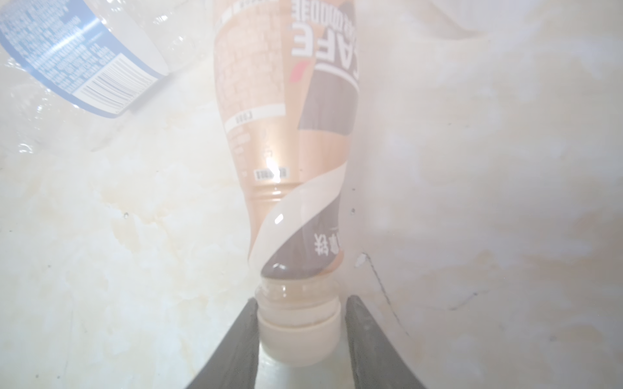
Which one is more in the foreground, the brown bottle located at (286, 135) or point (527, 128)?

brown bottle located at (286, 135)

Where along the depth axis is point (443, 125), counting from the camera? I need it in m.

0.102

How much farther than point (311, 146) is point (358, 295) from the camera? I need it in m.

0.028

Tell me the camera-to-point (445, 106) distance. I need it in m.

0.104

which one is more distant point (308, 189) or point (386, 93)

point (386, 93)

